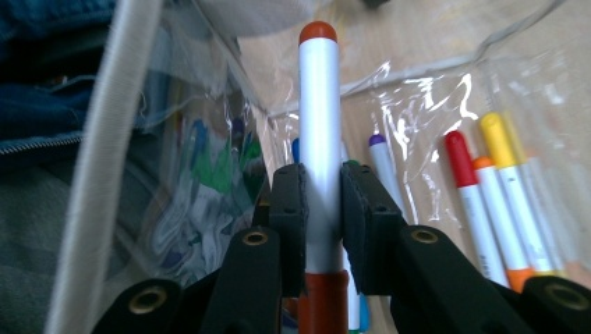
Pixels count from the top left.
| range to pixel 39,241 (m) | 0.221 |
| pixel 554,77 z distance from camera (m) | 0.254 |
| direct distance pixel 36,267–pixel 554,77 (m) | 0.431 |
